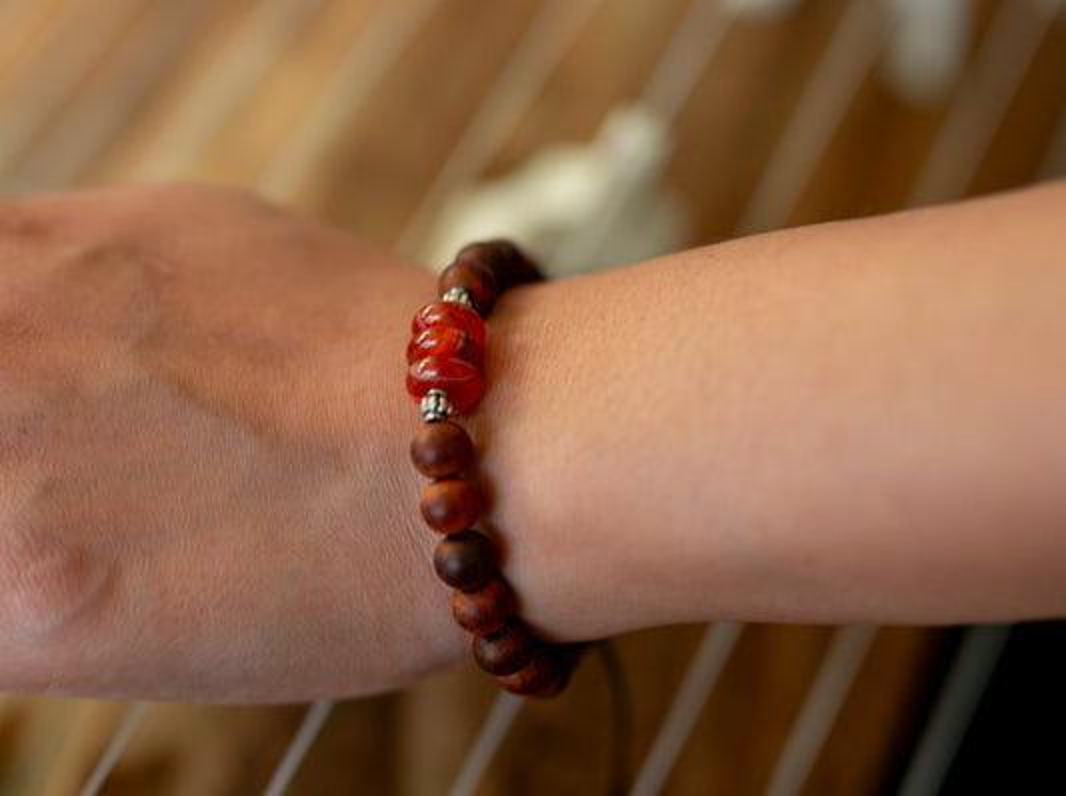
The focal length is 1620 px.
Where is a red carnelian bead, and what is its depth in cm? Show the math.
Pixel: (447, 381)
Edges: (409, 371), (483, 391)
Apparent size = sqrt((483 - 409)**2 + (391 - 371)**2) = 77 px
Physical size ~ 1.1 cm
Distance from the camera = focal length * physical size / apparent size = 1620 * 1.1 / 77 = 23.1 cm
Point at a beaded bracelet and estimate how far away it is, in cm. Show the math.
Pixel: (455, 461)
Edges: (459, 253), (507, 689)
Apparent size = sqrt((507 - 459)**2 + (689 - 253)**2) = 439 px
Physical size ~ 6.3 cm
Distance from the camera = focal length * physical size / apparent size = 1620 * 6.3 / 439 = 23.2 cm
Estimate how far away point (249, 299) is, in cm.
26.0
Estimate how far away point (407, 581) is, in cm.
23.7
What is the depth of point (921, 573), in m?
0.207
